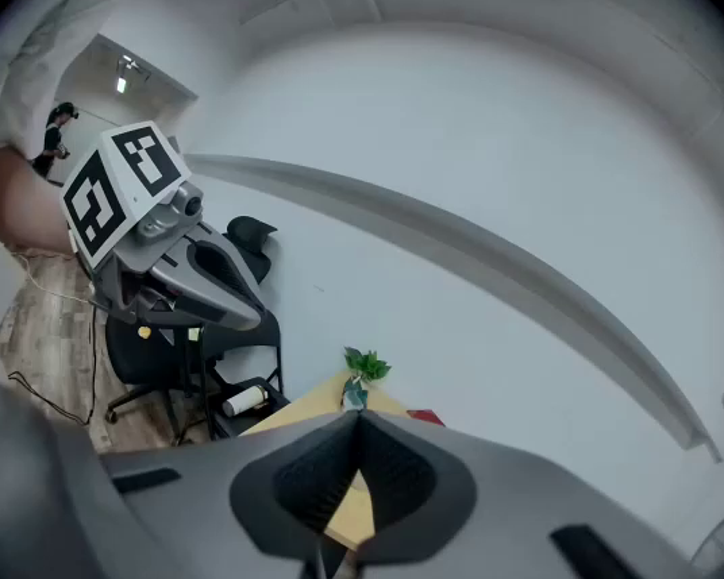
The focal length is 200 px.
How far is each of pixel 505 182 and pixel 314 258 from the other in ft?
2.988

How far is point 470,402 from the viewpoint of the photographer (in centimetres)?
72.4

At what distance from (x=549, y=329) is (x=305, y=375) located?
1160 millimetres

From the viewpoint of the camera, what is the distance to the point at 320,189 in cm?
108.4

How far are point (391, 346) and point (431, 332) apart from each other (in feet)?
0.608

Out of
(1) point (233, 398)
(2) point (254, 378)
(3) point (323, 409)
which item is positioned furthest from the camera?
(2) point (254, 378)

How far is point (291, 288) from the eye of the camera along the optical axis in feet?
3.520

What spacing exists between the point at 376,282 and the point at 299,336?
49.4 centimetres

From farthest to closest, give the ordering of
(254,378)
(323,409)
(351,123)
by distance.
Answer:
1. (254,378)
2. (351,123)
3. (323,409)

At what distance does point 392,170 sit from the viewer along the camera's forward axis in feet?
2.554

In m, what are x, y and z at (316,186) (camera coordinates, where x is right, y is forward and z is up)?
(-0.253, 1.097, 0.585)

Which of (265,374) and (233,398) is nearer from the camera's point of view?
(233,398)

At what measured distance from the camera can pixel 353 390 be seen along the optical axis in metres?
0.610

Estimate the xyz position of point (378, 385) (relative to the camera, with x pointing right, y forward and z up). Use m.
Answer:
(0.078, 0.863, -0.435)

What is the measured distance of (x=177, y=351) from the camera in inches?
26.03

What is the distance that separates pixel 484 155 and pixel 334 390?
3.525 ft

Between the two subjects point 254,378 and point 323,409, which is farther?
point 254,378

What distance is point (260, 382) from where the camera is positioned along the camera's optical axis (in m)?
0.978

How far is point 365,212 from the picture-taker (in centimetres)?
97.8

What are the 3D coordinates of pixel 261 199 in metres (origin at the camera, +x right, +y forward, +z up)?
(-0.665, 1.246, 0.616)

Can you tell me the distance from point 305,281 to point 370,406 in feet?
2.241

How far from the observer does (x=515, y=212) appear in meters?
0.613

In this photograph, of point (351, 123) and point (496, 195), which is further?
point (351, 123)
